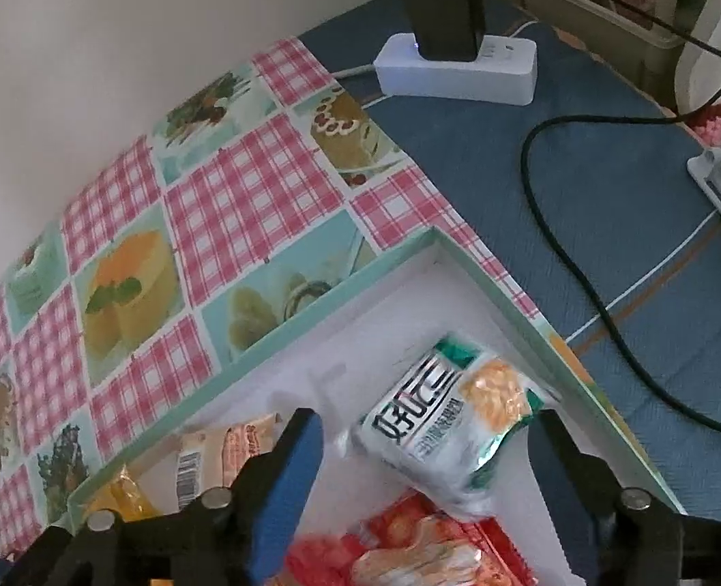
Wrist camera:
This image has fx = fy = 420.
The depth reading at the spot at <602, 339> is 7 inches.
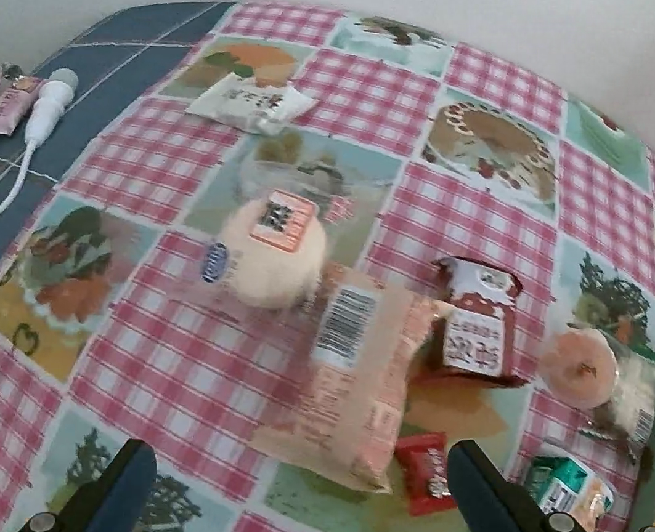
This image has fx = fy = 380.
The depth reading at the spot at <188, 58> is 14 inches.
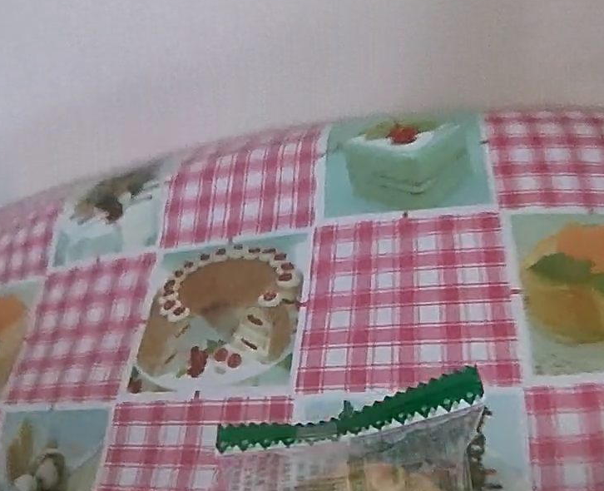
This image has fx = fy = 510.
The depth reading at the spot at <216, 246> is 15 inches.
